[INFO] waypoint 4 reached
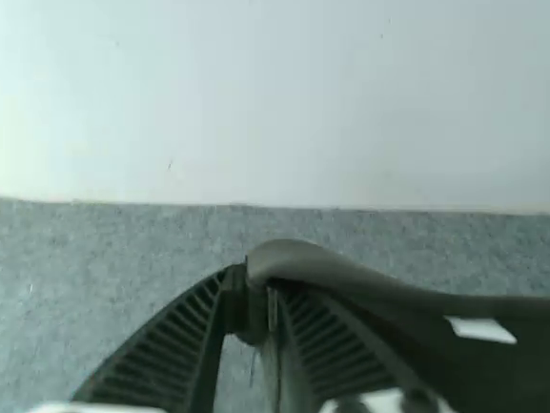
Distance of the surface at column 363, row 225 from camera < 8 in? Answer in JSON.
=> {"estimate": false}
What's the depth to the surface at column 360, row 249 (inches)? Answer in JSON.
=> {"estimate_in": 16.5}
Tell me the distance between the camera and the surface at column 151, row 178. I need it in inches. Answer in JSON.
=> {"estimate_in": 17.5}
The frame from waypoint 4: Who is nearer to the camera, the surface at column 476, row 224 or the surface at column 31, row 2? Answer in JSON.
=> {"estimate": "surface at column 31, row 2"}
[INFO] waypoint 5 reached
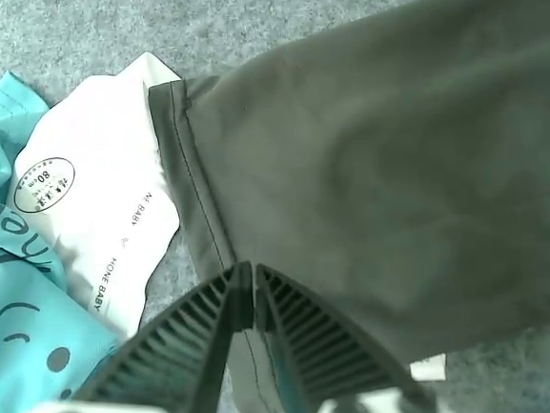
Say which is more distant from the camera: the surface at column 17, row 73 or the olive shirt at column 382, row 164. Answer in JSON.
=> {"estimate": "surface at column 17, row 73"}
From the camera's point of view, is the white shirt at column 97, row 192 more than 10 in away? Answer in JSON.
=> {"estimate": false}
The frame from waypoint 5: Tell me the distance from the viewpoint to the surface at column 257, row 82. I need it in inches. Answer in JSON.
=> {"estimate_in": 8.5}
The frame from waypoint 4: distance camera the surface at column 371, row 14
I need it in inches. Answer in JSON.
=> {"estimate_in": 13.0}
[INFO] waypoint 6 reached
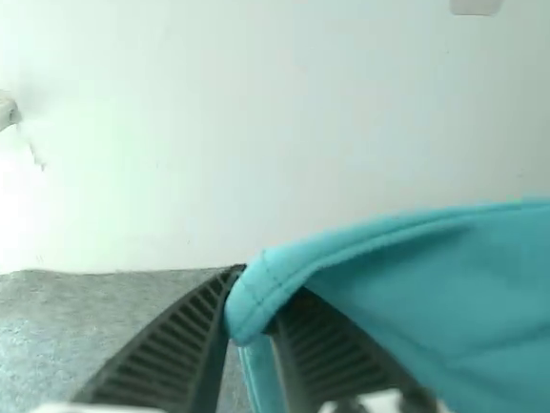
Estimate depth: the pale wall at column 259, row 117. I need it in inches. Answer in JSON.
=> {"estimate_in": 20.7}
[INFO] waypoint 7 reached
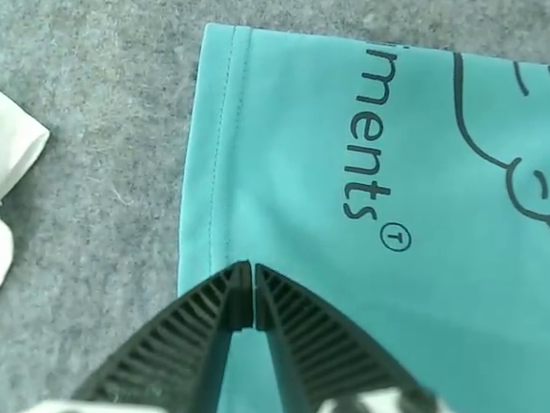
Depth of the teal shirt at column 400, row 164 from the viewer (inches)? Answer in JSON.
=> {"estimate_in": 6.2}
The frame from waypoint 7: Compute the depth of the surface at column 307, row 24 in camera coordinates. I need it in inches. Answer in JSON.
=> {"estimate_in": 7.0}
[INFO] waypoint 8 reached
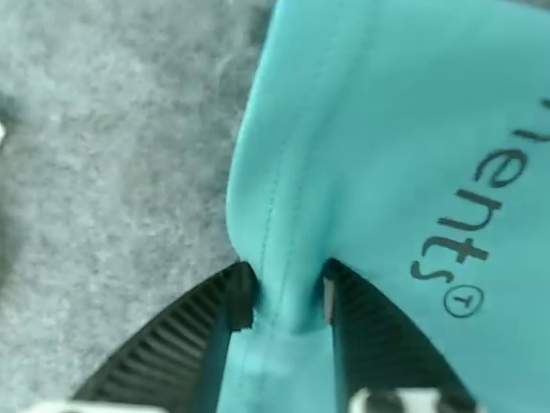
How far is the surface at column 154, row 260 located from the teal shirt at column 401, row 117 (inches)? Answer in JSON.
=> {"estimate_in": 3.2}
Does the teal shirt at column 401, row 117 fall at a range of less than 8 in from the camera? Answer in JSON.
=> {"estimate": true}
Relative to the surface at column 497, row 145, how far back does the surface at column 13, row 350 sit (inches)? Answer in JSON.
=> {"estimate_in": 0.9}
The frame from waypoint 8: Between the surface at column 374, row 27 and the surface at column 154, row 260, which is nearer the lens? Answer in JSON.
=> {"estimate": "surface at column 374, row 27"}
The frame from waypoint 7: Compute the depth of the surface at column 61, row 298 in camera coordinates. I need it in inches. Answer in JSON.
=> {"estimate_in": 6.2}
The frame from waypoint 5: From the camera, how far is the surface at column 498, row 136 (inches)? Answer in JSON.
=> {"estimate_in": 7.7}
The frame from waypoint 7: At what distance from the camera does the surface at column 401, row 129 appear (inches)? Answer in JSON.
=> {"estimate_in": 6.3}
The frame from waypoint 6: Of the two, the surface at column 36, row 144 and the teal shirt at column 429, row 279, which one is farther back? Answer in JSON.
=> {"estimate": "surface at column 36, row 144"}
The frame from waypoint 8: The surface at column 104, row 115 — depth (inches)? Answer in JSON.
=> {"estimate_in": 4.3}
